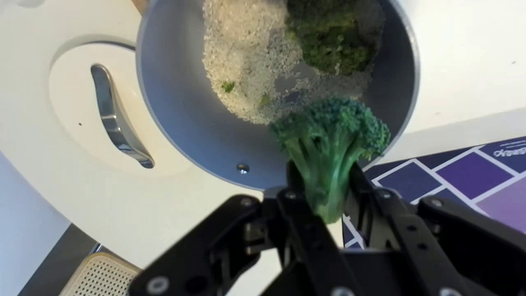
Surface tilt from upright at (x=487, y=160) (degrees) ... 7
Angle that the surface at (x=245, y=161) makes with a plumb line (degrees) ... 7
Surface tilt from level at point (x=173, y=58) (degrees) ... 90
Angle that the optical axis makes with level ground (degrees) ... 49
